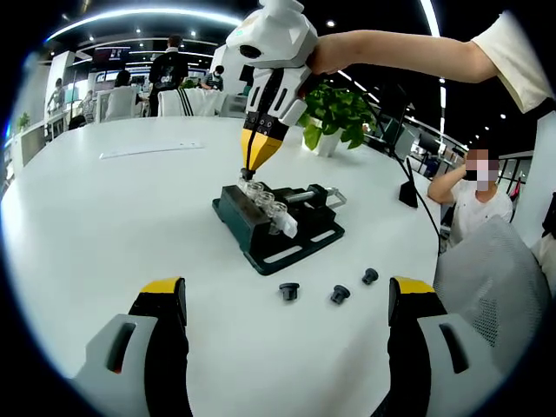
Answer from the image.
The range from the camera to the surface at (228, 86) is 399.5 cm.
The surface at (278, 347) is at a depth of 11.2 cm.
The distance from the camera to the surface at (244, 74) is 314.2 cm.
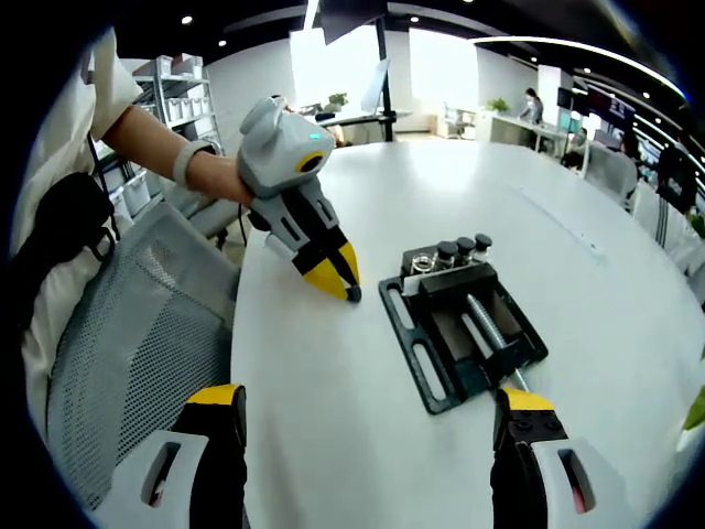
The range from the camera to the surface at (555, 265) is 25.9 cm.
The surface at (204, 370) is at a depth of 20.8 cm.
The distance from the camera to the surface at (361, 263) is 29.2 cm.
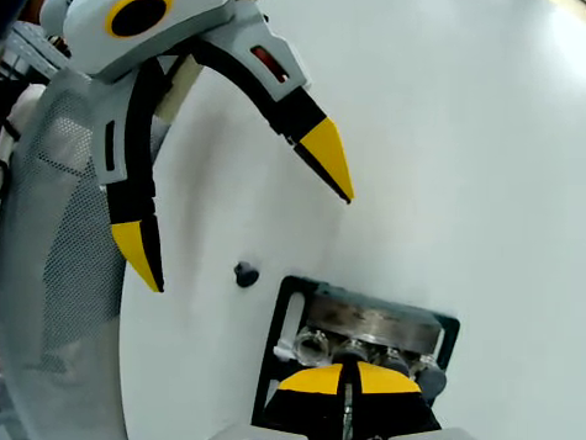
The range from the camera to the surface at (460, 96) is 19.3 cm.
The surface at (262, 139) is at a depth of 22.5 cm.
The distance from the camera to the surface at (447, 338) is 15.4 cm.
